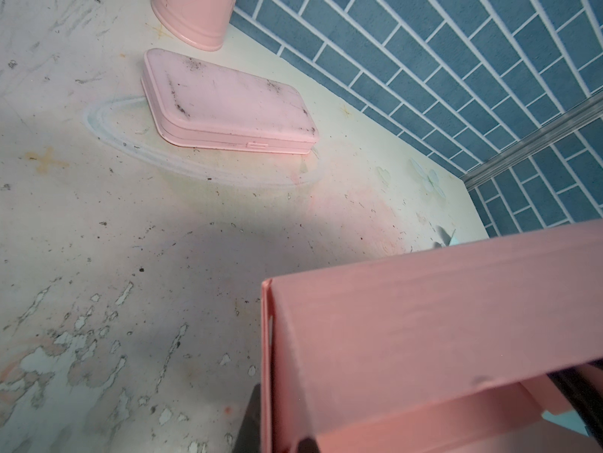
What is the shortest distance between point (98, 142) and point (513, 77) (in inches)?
29.35

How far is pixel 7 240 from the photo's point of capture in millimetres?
133

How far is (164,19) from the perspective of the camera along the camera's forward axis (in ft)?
1.02

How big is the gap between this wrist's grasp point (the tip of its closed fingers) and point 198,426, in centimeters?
10.3

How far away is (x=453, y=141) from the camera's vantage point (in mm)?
722

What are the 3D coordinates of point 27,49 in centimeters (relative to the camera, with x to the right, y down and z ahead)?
(-22.7, -13.8, 19.7)

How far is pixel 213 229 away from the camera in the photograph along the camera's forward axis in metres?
0.22

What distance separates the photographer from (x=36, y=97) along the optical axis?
183 millimetres

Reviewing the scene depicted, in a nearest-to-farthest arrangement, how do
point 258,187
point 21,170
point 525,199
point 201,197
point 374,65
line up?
1. point 21,170
2. point 201,197
3. point 258,187
4. point 374,65
5. point 525,199

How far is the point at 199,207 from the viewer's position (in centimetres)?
22.5

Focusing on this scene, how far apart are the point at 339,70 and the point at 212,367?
54.1 cm

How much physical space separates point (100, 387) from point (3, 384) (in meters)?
0.04

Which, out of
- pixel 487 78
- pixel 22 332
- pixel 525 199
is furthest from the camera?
pixel 525 199

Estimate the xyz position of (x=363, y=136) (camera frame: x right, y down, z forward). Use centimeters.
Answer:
(11.4, -15.6, 51.8)

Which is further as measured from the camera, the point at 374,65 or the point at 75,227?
the point at 374,65

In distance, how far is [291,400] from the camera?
0.281ft

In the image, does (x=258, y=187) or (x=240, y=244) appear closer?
(x=240, y=244)

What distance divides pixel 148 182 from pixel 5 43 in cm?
14.8

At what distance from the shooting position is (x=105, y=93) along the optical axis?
0.22 meters

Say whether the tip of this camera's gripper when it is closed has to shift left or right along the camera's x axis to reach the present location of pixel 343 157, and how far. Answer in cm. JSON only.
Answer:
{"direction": "right", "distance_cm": 7.7}

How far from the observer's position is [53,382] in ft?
0.39

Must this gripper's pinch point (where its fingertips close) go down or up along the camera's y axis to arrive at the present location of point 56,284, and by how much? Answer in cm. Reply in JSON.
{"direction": "up", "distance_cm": 2.5}

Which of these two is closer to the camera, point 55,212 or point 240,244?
point 55,212

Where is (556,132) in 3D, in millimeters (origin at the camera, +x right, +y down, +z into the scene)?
(603, -206, 708)

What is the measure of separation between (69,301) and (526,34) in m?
0.76

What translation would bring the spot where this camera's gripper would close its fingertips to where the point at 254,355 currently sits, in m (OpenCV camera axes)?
(-0.026, 0.038, 0.104)
